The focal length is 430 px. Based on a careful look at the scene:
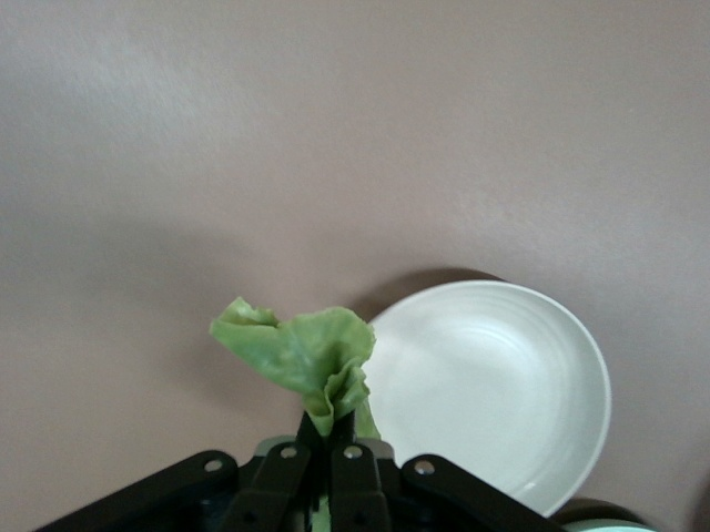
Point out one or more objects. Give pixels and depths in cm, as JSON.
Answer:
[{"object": "beige plate", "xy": [487, 389], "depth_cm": 30.5}, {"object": "lettuce", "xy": [296, 351], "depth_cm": 14.7}]

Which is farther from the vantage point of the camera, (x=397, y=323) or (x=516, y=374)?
(x=516, y=374)

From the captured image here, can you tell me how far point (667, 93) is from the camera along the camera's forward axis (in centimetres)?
28.3

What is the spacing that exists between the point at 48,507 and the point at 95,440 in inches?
2.46

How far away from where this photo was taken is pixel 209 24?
253mm

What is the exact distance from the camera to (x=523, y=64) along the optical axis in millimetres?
272

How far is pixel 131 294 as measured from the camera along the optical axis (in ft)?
0.92

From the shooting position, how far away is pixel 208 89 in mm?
260

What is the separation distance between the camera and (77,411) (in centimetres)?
29.2

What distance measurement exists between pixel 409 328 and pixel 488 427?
0.324 ft

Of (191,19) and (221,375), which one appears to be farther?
(221,375)

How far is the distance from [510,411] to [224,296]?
21.8 centimetres

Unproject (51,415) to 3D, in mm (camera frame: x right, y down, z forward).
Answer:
(-210, 99, 291)

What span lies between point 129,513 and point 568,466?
307 millimetres

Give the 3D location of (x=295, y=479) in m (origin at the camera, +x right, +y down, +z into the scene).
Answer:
(-0.016, 0.053, 0.109)

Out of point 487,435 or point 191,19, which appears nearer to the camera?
point 191,19

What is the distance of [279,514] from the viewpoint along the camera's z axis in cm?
9.0

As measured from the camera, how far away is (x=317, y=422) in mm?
138
